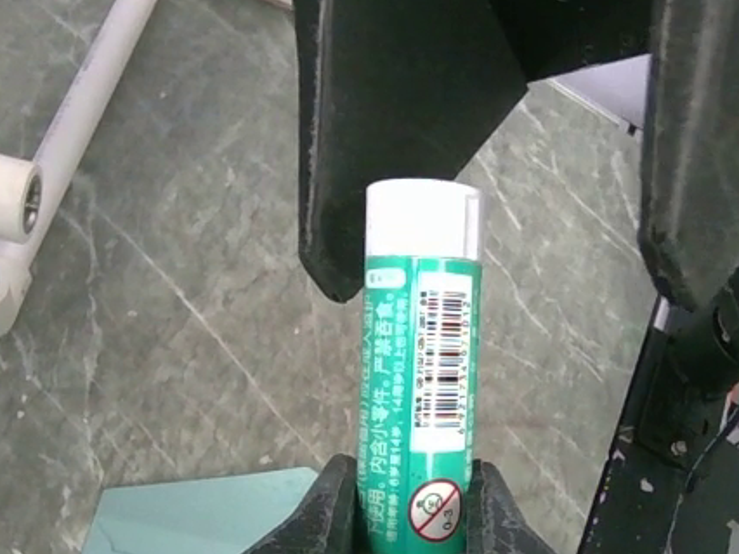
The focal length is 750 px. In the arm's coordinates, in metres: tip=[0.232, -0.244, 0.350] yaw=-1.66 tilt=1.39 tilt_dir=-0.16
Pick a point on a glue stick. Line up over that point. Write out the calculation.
Glue stick: at (422, 214)
Spot straight below the gripper: (423, 473)
Error right in the image ≈ -0.017 m
Error up in the image ≈ 0.021 m
Image right, in the arm's axes = (cos(yaw), sin(yaw)) = (cos(-1.66), sin(-1.66)) = (-0.089, -0.996)
Image up, in the arm's axes = (-sin(yaw), cos(yaw)) = (0.996, -0.089)
Move = error right · image right + error up · image up = -0.017 · (-0.089, -0.996) + 0.021 · (0.996, -0.089) = (0.022, 0.015) m
Goal = tip + move = (0.232, -0.244) + (0.022, 0.015) = (0.254, -0.229) m
Length of the move = √(0.022² + 0.015²) = 0.027 m
Lined up before moving (within 0.02 m)? 0.027 ≥ 0.02, so no
